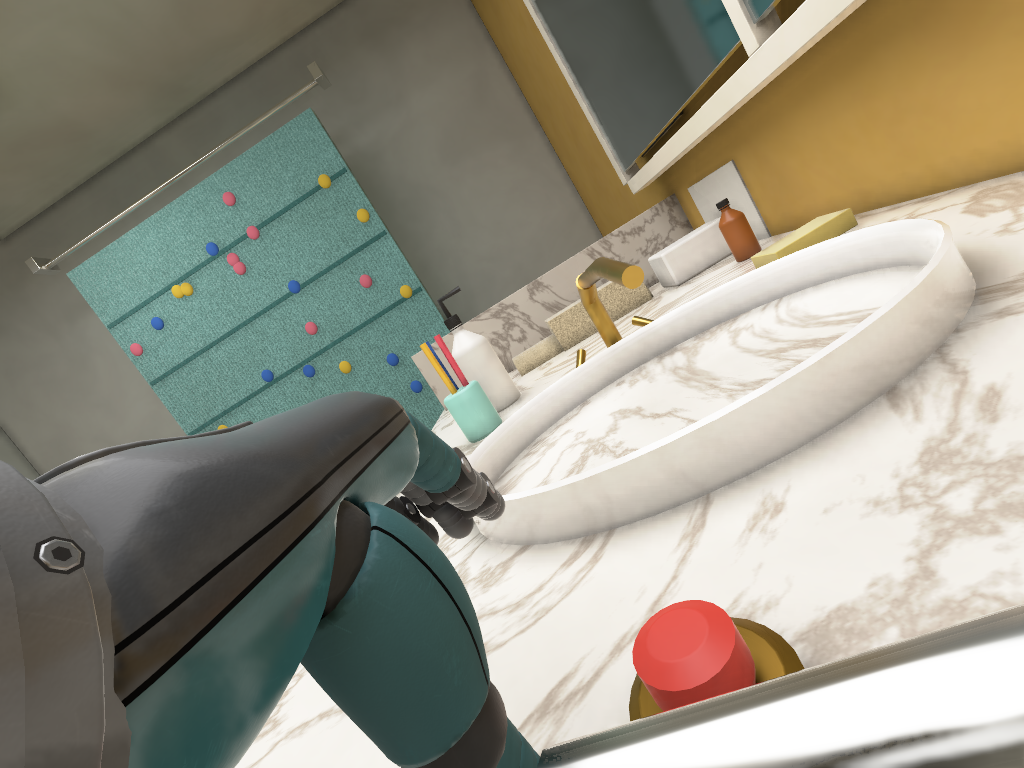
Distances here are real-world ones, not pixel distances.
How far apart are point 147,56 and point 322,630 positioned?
268.2 centimetres

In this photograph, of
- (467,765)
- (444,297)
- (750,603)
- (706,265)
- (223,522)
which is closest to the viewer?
(223,522)

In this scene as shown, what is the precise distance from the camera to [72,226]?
237.6 cm

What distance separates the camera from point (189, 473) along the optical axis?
0.207ft

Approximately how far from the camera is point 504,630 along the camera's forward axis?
31.7 centimetres

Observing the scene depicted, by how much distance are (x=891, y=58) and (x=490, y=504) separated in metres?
0.801

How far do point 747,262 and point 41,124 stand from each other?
2664mm

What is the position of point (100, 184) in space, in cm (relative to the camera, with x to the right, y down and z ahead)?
(-200.9, -97.4, 234.5)

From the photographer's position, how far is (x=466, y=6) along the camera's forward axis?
223.3 cm

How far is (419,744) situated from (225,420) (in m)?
2.494

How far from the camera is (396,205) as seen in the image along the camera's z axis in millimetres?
2373

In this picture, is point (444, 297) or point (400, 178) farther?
point (400, 178)

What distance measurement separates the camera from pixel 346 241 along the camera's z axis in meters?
2.086

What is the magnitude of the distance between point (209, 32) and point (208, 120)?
1.414 feet

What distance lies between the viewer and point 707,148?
1117mm

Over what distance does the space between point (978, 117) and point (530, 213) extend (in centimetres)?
195.3

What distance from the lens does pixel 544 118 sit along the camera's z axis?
2.197 m

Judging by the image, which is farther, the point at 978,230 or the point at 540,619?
the point at 978,230

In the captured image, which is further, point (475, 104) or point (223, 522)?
point (475, 104)

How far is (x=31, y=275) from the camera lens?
7.914 feet

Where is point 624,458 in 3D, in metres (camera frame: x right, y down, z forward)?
(0.079, 0.052, 0.335)

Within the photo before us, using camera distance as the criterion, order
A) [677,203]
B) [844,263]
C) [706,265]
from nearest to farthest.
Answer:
[844,263] < [706,265] < [677,203]

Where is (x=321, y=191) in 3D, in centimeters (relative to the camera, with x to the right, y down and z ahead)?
(-81.3, -82.2, 205.2)
